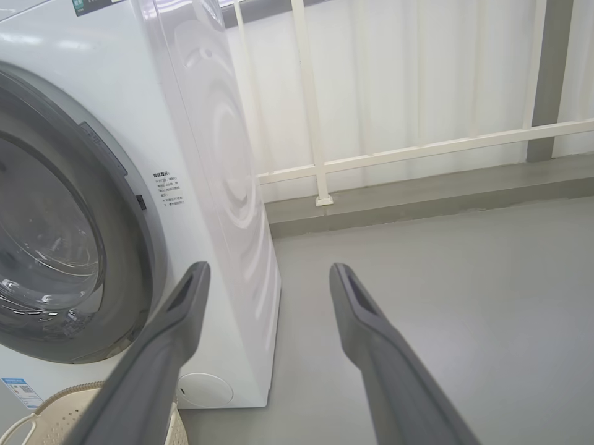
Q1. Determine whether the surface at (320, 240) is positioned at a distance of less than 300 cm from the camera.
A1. Yes

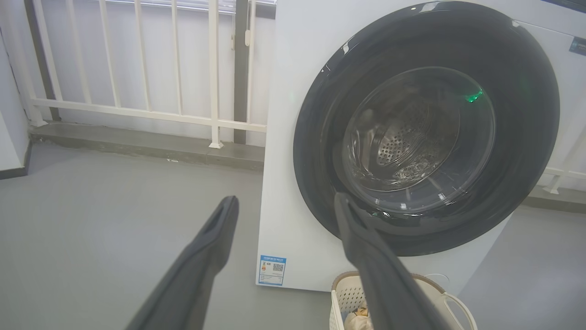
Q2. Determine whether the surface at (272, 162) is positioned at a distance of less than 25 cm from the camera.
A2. No

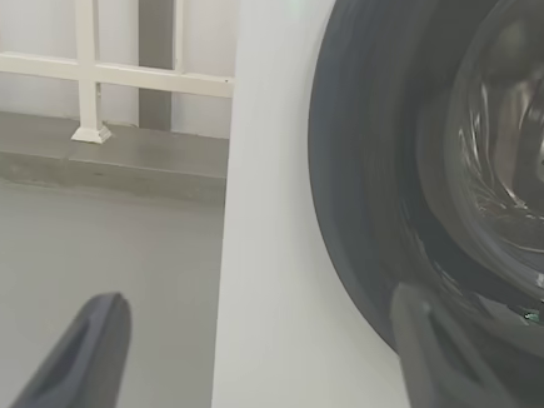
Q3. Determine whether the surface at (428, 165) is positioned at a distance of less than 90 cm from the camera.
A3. Yes

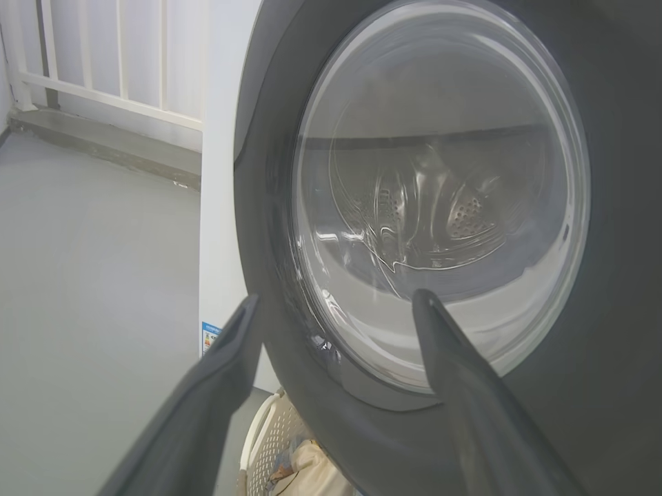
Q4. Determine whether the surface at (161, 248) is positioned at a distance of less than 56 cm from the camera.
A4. No

